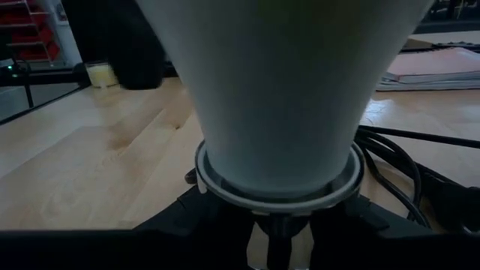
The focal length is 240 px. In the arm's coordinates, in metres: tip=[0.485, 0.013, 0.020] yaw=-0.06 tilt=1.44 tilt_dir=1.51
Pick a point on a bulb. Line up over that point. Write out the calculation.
Bulb: pixel (277, 90)
Spot straight below the gripper: (264, 242)
Error right in the image ≈ 0.000 m
Error up in the image ≈ -0.039 m (measured parallel to the ground, though from here the point appears above the landing spot)
Image right, in the arm's axes = (cos(yaw), sin(yaw)) = (cos(-0.06), sin(-0.06)) = (0.998, -0.060)
Image up, in the arm's axes = (-sin(yaw), cos(yaw)) = (0.060, 0.998)
Move = error right × image right + error up × image up = 0.000 × (0.998, -0.060) + (-0.039) × (0.060, 0.998) = (-0.002, -0.039) m
New position = tip + move = (0.485, 0.013) + (-0.002, -0.039) = (0.483, -0.026) m
Distance to move = √((-0.002)² + (-0.039)²) = 0.039 m
Lined up to begin with (within 0.02 m)? 0.039 ≥ 0.02, so no
